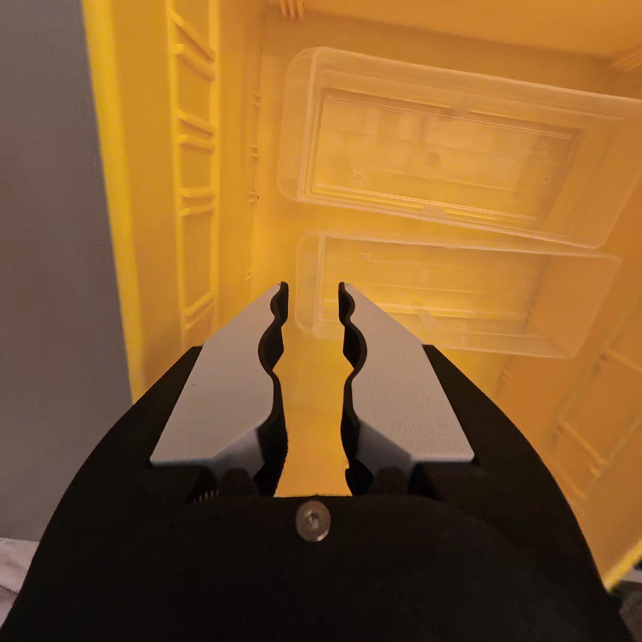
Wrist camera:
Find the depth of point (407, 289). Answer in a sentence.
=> The depth of point (407, 289) is 19.0 centimetres.
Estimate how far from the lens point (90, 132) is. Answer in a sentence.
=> The picture puts point (90, 132) at a depth of 16.0 centimetres.
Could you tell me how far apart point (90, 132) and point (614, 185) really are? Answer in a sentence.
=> In the real scene, point (90, 132) and point (614, 185) are separated by 27.3 centimetres, point to point.
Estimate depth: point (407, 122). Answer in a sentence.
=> The range from the camera to point (407, 122) is 15.1 centimetres.
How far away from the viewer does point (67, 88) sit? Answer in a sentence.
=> Seen from the camera, point (67, 88) lies at a depth of 15.1 centimetres.
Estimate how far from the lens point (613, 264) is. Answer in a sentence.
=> Measured from the camera, point (613, 264) is 14.8 centimetres away.
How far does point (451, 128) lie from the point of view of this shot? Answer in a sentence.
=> The depth at point (451, 128) is 15.2 centimetres.
